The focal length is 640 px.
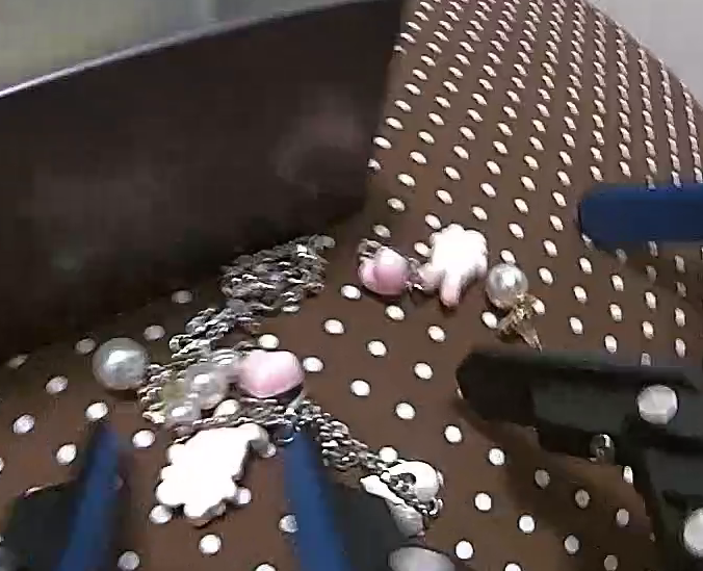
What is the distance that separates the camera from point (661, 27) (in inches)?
30.66

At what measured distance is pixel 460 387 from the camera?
14.2cm

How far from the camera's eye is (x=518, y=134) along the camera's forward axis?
0.713 feet

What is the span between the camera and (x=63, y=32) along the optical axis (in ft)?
0.576

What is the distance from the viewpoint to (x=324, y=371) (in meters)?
0.145

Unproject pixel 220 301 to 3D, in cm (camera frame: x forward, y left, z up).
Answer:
(15.1, 3.1, -0.4)

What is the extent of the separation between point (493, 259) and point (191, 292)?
0.083 metres

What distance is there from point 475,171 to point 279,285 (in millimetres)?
82

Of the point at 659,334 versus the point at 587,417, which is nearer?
the point at 587,417

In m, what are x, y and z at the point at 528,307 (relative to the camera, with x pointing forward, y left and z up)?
(0.167, -0.048, -0.006)

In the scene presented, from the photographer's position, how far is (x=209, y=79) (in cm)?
11.2

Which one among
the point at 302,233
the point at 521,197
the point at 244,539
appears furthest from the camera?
the point at 521,197

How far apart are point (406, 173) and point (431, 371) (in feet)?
0.225

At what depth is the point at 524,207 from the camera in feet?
0.641

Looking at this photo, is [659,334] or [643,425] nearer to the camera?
[643,425]

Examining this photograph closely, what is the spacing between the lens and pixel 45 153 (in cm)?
9.9

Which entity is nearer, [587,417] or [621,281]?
[587,417]

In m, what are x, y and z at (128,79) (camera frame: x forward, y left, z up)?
(0.100, 0.037, 0.035)

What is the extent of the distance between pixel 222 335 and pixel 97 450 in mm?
45

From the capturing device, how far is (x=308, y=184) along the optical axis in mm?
156

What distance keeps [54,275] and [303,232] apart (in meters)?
0.069

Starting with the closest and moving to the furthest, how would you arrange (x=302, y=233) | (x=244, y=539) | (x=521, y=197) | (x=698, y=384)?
(x=698, y=384) → (x=244, y=539) → (x=302, y=233) → (x=521, y=197)

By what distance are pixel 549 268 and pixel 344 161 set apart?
0.068 m
